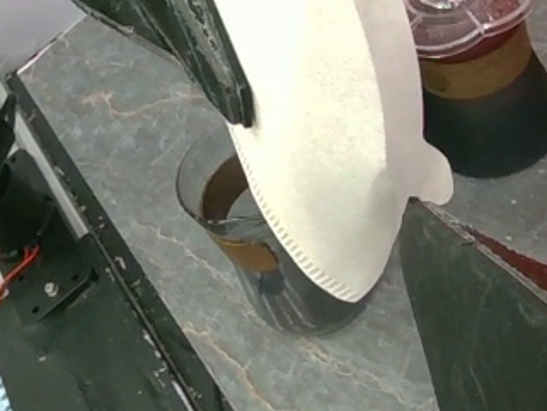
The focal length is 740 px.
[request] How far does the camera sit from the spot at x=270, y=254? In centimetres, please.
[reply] It's 41.8 cm away.
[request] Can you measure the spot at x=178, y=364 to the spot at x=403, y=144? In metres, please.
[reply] I get 0.404 m.
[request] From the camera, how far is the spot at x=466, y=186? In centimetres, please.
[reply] Looks like 49.7 cm.
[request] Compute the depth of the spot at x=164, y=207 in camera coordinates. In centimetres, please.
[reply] About 59.2 cm.
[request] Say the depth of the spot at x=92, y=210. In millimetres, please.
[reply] Roughly 624 mm.
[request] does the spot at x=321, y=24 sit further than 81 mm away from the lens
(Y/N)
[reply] Y.
